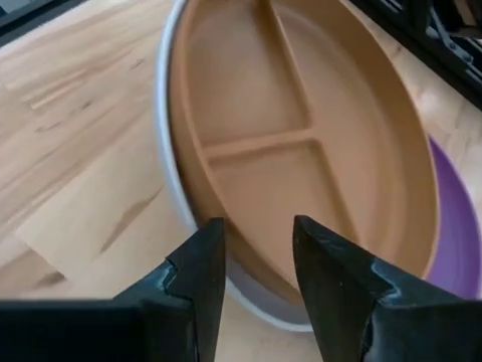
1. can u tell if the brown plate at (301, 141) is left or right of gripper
Right, I think.
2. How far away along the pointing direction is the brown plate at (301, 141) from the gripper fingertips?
6.8 centimetres from the fingertips.
